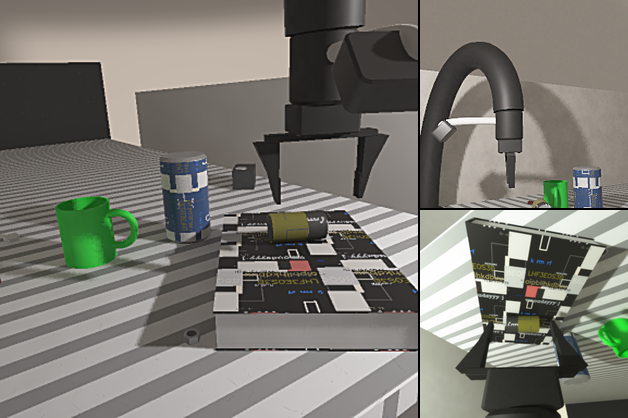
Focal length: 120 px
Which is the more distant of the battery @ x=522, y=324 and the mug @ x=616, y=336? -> The mug
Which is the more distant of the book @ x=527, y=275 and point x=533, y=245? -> The book @ x=527, y=275
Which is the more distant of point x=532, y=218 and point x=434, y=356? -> Point x=434, y=356
